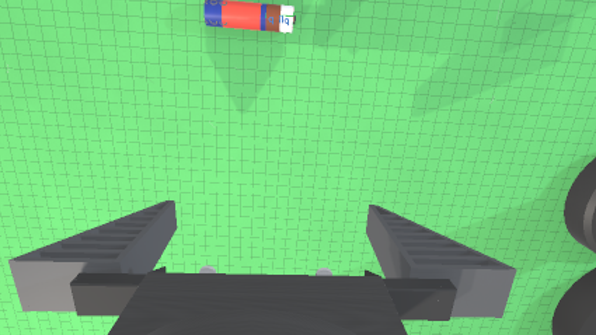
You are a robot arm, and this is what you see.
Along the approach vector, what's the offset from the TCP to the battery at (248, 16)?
The battery at (248, 16): 0.064 m.
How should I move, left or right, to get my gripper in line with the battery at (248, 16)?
left
